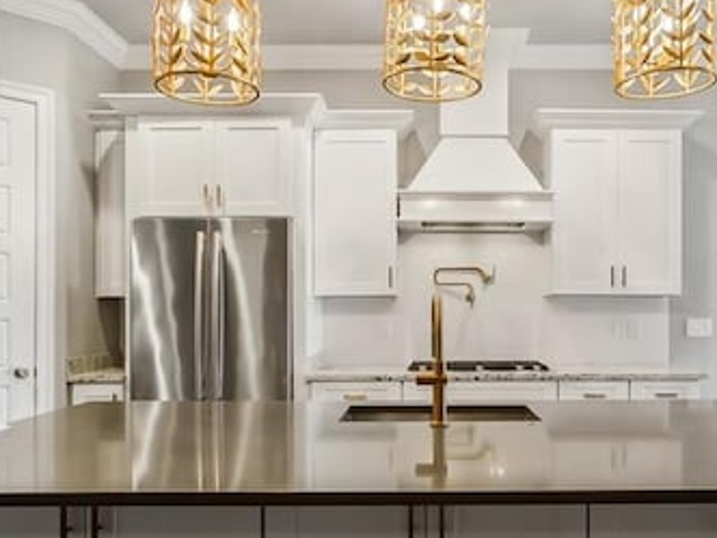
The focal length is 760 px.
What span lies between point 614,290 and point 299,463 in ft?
10.4

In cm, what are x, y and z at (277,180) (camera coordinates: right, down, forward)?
(-43, -47, 423)

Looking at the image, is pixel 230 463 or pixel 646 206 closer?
pixel 230 463

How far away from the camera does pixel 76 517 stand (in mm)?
1890

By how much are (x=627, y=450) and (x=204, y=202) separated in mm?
3006

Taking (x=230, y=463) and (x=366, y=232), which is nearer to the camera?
(x=230, y=463)

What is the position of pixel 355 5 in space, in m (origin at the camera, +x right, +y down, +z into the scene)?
(0.00, -1.42, 4.25)

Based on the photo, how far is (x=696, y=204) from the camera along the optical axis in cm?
470

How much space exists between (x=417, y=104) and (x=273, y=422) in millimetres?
3002

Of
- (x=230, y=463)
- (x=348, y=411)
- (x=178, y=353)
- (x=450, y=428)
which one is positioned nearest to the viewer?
(x=230, y=463)

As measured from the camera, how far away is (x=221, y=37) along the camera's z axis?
2.15 m

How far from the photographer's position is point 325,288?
447 cm

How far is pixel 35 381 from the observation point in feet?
13.7

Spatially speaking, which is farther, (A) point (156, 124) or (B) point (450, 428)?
(A) point (156, 124)

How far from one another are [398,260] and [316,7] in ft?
4.99

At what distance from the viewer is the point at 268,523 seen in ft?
6.13

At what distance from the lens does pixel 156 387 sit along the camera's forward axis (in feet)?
13.1

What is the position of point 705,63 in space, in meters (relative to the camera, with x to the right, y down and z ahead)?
(0.98, -0.58, 2.11)

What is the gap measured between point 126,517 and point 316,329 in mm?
2706

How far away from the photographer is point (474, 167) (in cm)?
442

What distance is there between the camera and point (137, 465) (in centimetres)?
166

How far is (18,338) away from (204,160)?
53.7 inches

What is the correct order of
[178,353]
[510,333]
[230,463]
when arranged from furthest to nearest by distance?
1. [510,333]
2. [178,353]
3. [230,463]
